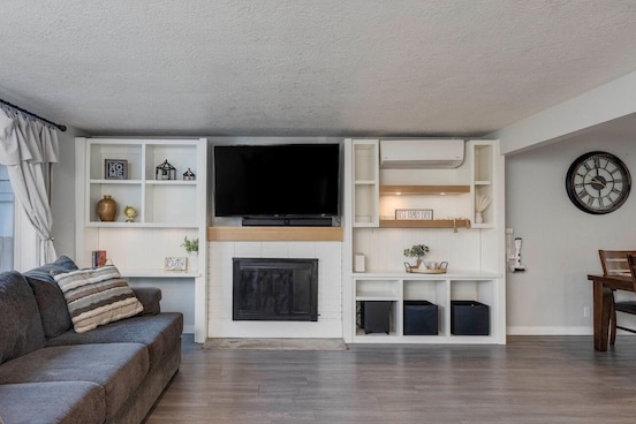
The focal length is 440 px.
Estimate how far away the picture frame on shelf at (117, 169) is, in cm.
488.7
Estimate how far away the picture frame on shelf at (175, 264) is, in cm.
487.9
